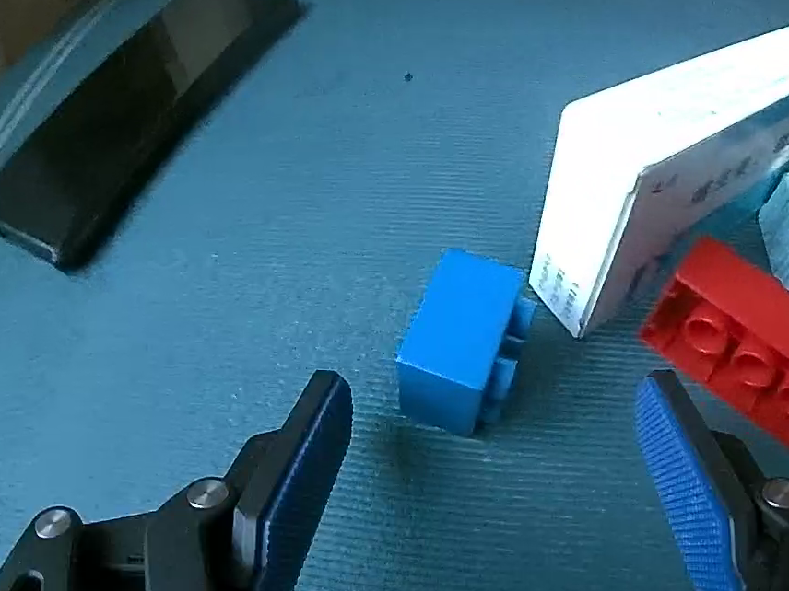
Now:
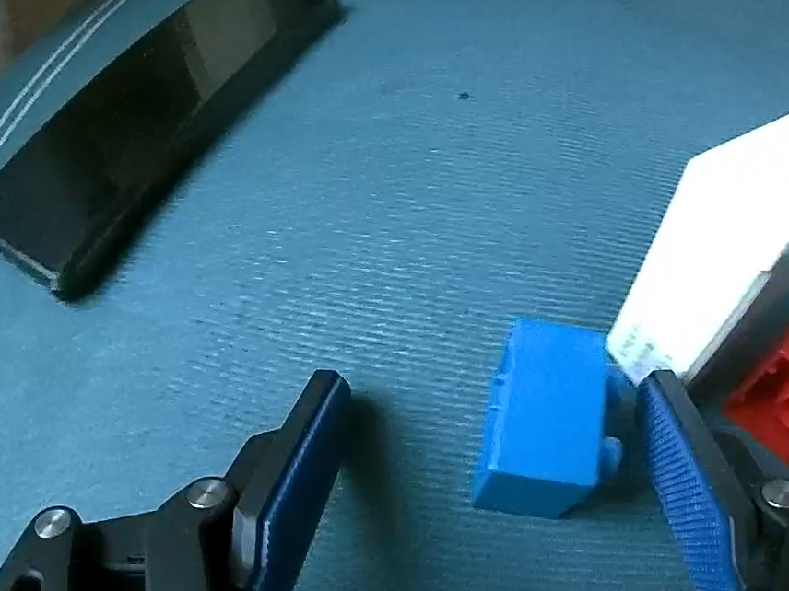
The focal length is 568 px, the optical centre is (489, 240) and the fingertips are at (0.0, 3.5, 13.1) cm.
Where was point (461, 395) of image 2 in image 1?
[396, 330]
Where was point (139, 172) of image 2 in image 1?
[124, 160]
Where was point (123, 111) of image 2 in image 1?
[99, 123]
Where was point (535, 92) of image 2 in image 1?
[474, 72]
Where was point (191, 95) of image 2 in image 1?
[169, 90]
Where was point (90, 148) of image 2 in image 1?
[72, 152]
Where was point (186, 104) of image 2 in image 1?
[164, 99]
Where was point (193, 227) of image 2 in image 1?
[172, 205]
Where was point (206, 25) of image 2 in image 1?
[180, 27]
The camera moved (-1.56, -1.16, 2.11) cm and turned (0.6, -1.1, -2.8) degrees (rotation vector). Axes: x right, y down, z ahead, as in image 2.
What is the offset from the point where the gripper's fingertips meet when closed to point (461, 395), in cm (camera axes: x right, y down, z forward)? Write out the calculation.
Match in image 1: (396, 330)
Lens distortion: small
Without the rotation = (396, 330) rotated by (-0.6, 1.1, 2.8) degrees = (403, 331)
Shift in y = 331 - 395 = -64 px
Pixels from centre = 331 - 240 = 91 px
Depth = (focal length * move down - pixels from centre * move ahead) / shift = (568 * (-1.16) - 91 * 2.11) / (-64) = (-658.88 - 192.01) / (-64) = -850.89 / (-64) = 13.3 cm
Right of the camera = (x - centre x) * depth / focal length = (461 - 489) * 13.3 / 568 = -0.7 cm
Down from the camera = (y - centre y) * depth / focal length = (395 - 240) * 13.3 / 568 = 3.6 cm
Offset = (right, down, depth) - fingertips = (-0.7, 3.6, 13.3) - (0.0, 3.5, 13.1) = (-0.7, 0.1, 0.2) cm
Would the fingertips close on that exact spot? yes
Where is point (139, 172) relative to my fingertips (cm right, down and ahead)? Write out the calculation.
Match in image 1: (124, 160)
Lens distortion: too large to triangulate
Depth: about 15.2 cm
Right of the camera: about -10.9 cm
Down from the camera: about -2.1 cm
Offset = (right, down, depth) - fingertips = (-10.9, -2.1, 15.2) - (0.0, 3.5, 13.1) = (-10.9, -5.6, 2.1) cm
Would the fingertips close on that exact spot? no
